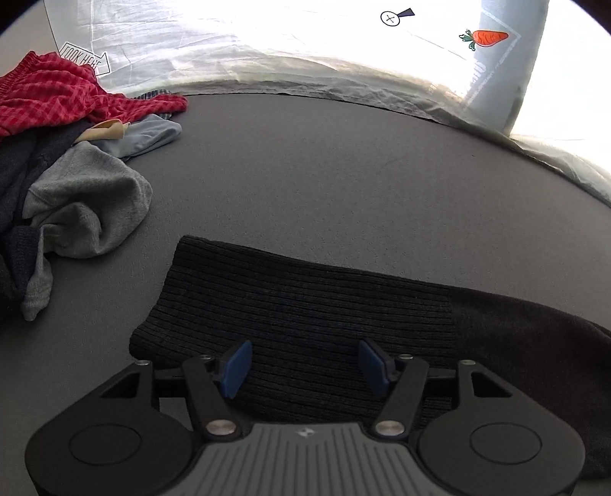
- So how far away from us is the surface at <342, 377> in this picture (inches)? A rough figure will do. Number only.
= 6
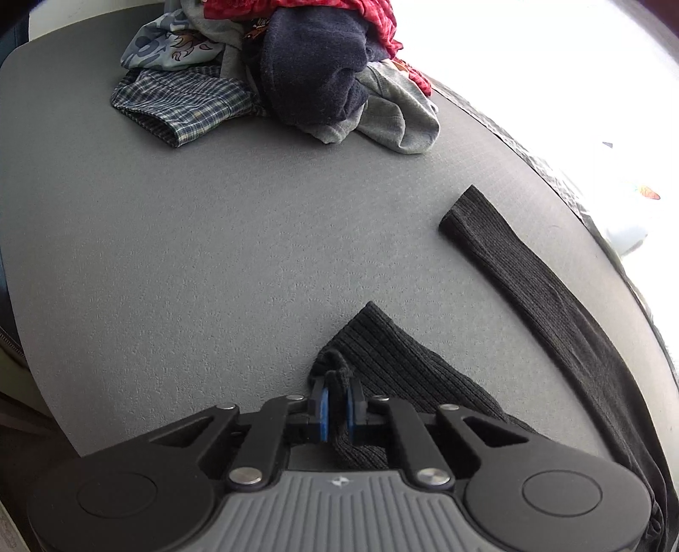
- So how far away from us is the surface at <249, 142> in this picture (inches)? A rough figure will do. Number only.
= 10
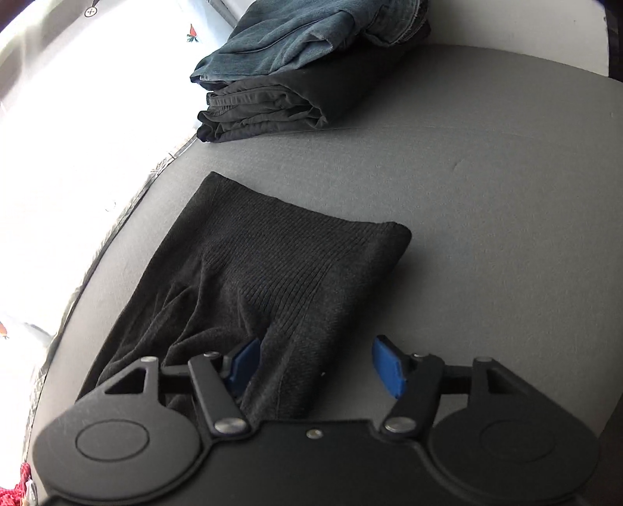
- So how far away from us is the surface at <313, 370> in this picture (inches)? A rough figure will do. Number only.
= 6
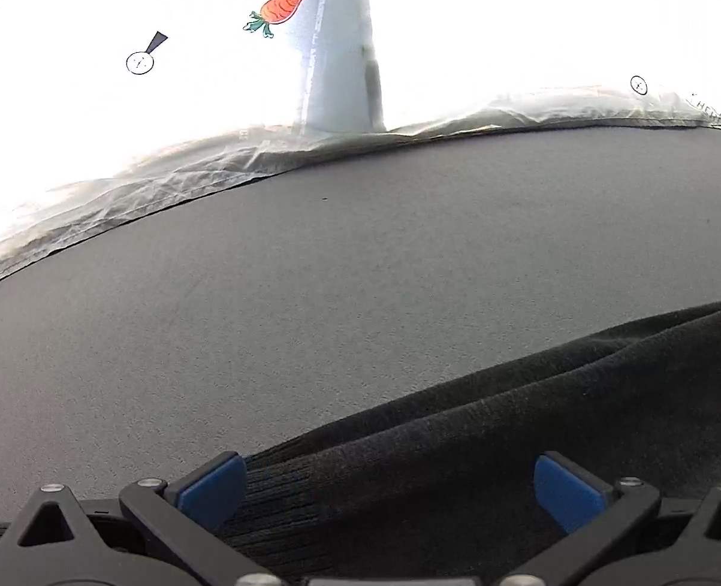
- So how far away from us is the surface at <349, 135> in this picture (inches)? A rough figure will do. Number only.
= 17
